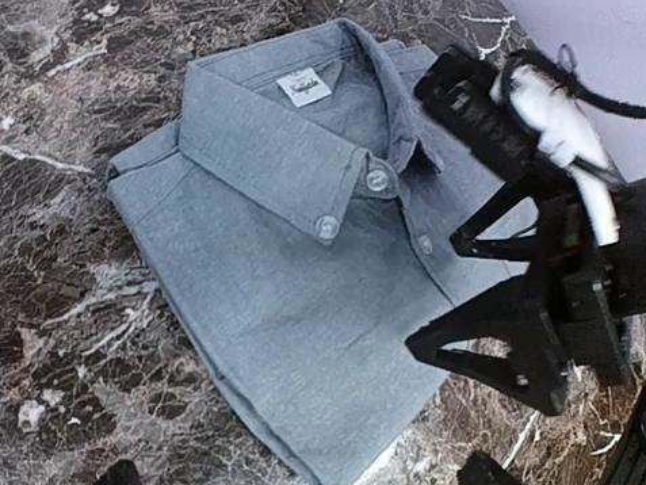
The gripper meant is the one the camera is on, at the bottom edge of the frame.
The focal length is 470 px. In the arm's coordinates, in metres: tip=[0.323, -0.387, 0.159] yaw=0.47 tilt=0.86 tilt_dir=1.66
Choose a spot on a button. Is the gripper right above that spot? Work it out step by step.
Button: at (325, 225)
Spot straight below the gripper: (189, 440)
Gap right in the picture ≈ 0.057 m
Gap up in the picture ≈ 0.107 m
Picture right, in the arm's axes = (cos(yaw), sin(yaw)) = (cos(0.47), sin(0.47)) = (0.892, 0.453)
Picture up, in the arm's axes = (-sin(yaw), cos(yaw)) = (-0.453, 0.892)
Move = gap right × picture right + gap up × picture up = 0.057 × (0.892, 0.453) + 0.107 × (-0.453, 0.892) = (0.002, 0.121) m
New position = tip + move = (0.323, -0.387) + (0.002, 0.121) = (0.325, -0.266) m
Distance to move = √(0.002² + 0.121²) = 0.121 m
Lined up (within 0.02 m)? 0.121 ≥ 0.02, so no
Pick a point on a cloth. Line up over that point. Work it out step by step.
Cloth: at (290, 225)
Spot straight below the gripper: (189, 440)
Gap right in the picture ≈ 0.045 m
Gap up in the picture ≈ 0.112 m
Picture right, in the arm's axes = (cos(yaw), sin(yaw)) = (cos(0.47), sin(0.47)) = (0.892, 0.453)
Picture up, in the arm's axes = (-sin(yaw), cos(yaw)) = (-0.453, 0.892)
Move = gap right × picture right + gap up × picture up = 0.045 × (0.892, 0.453) + 0.112 × (-0.453, 0.892) = (-0.011, 0.120) m
New position = tip + move = (0.323, -0.387) + (-0.011, 0.120) = (0.312, -0.267) m
Distance to move = √((-0.011)² + 0.120²) = 0.121 m
Lined up before the move (within 0.02 m)? 0.121 ≥ 0.02, so no
